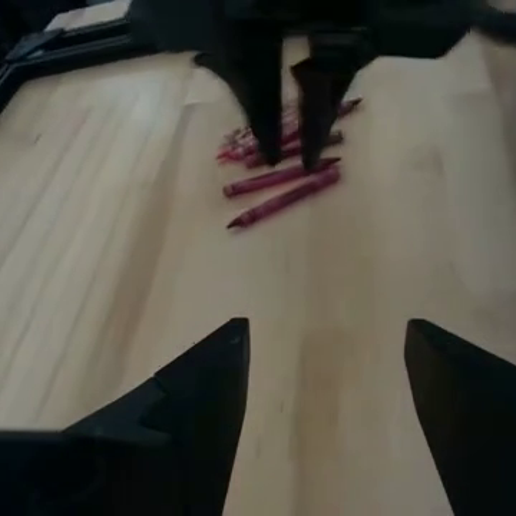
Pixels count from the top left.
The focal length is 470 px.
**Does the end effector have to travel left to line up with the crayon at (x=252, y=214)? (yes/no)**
yes

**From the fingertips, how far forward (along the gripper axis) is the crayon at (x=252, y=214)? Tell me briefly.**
About 22.8 cm.

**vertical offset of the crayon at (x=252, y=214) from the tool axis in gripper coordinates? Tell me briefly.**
Go 2.6 cm down.

